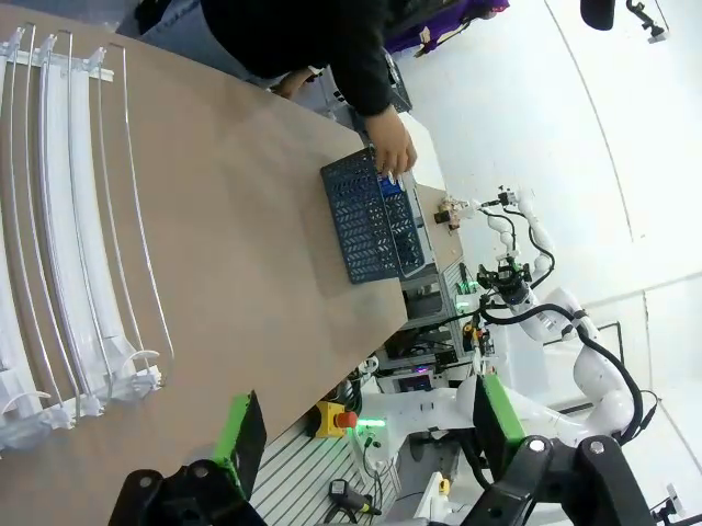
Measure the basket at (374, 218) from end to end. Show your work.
True size: about 26.6 cm
Edge pixels: (356, 153), (389, 277)
Size in the image = sqrt((389 - 356)^2 + (277 - 153)^2) = 128 px
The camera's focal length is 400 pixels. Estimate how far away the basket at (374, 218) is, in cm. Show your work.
Distance from the camera = focal length * true size / size in the image = 400 * 26.6 / 128 = 83.1 cm
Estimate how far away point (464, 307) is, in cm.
257.6
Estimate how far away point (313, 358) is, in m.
0.681
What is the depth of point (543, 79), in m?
3.156
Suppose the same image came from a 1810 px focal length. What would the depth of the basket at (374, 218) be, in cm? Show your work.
Distance from the camera = focal length * true size / size in the image = 1810 * 26.6 / 128 = 376.1 cm
